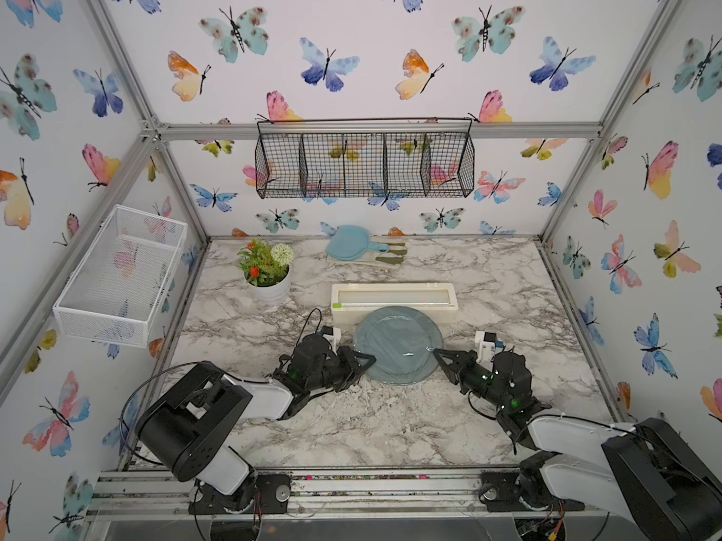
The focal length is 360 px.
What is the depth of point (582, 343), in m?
1.003
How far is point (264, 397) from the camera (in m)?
0.571
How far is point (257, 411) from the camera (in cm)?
57.1
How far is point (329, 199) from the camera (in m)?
1.157
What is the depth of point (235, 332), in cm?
100.5
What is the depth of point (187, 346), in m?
0.976
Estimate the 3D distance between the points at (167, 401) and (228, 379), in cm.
8.0
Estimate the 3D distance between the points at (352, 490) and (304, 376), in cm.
28.5
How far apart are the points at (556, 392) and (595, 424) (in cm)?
40.0
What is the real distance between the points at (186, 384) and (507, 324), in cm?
84.4
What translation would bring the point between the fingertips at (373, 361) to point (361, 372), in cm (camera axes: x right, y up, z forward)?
-3.1, -0.9, -7.0
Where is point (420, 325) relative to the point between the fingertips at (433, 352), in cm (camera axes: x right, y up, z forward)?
-2.2, 5.6, 5.6
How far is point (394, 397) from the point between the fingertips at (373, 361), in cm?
11.1
